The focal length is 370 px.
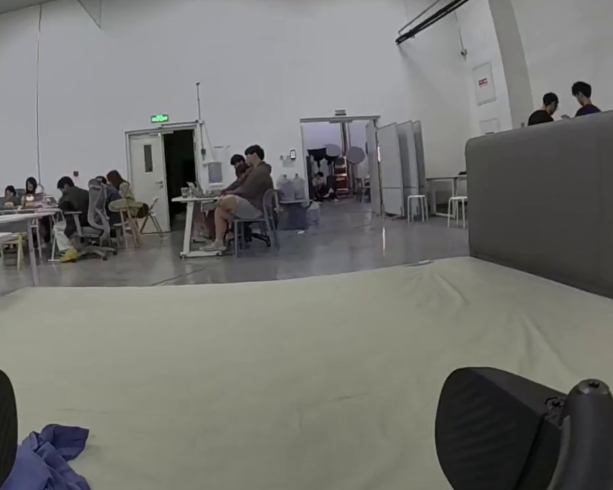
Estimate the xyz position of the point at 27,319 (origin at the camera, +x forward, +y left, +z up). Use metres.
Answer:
(0.953, 0.867, -0.276)

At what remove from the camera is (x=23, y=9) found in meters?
5.283

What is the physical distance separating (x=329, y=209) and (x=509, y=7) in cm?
629.4

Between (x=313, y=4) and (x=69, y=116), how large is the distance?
18.750 feet

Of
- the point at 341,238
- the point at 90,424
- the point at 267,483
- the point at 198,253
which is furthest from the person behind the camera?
the point at 341,238

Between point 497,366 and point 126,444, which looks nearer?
point 126,444

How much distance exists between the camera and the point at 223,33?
6.557m

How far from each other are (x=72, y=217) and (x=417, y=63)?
7.616m

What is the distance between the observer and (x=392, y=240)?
5204 mm

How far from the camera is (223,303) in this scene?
3.973ft

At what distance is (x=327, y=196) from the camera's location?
816.7cm

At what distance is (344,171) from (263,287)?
7.052 m

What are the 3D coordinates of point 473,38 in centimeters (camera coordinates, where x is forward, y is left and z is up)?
(731.4, -411.6, 448.9)

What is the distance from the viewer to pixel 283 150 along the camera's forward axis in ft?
23.729

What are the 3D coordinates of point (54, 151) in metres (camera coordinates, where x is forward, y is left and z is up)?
(6.079, 4.974, 1.775)

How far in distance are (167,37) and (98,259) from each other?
477.4 centimetres

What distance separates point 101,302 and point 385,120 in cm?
747.6

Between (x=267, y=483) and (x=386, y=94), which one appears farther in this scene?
(x=386, y=94)

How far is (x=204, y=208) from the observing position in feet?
15.152

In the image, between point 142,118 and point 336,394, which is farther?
point 142,118

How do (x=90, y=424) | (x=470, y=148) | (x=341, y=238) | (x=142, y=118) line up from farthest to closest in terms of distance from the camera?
(x=142, y=118)
(x=341, y=238)
(x=470, y=148)
(x=90, y=424)

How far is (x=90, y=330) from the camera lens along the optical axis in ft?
3.035

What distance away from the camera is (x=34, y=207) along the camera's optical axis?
411.7cm
